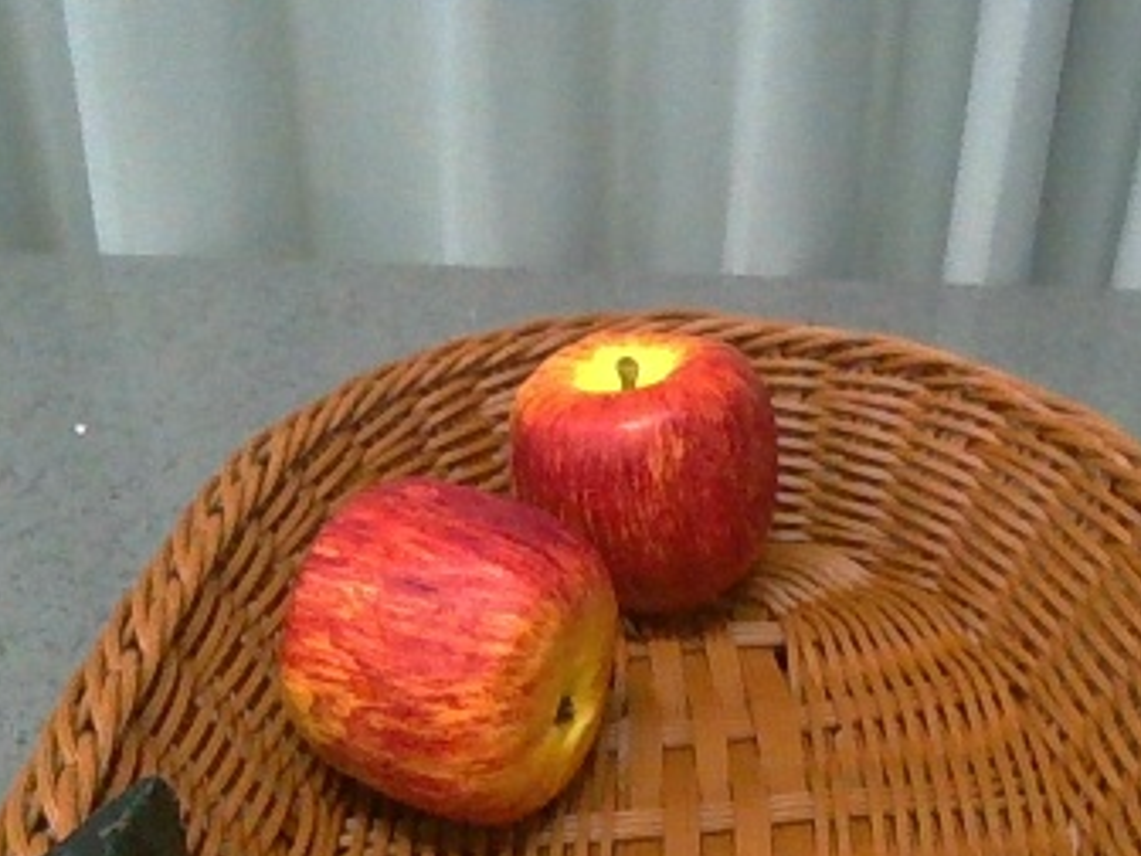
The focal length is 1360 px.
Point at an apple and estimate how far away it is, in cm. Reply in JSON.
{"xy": [449, 643], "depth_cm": 25.9}
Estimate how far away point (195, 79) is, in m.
0.604
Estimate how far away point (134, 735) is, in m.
0.245
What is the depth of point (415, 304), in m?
0.595
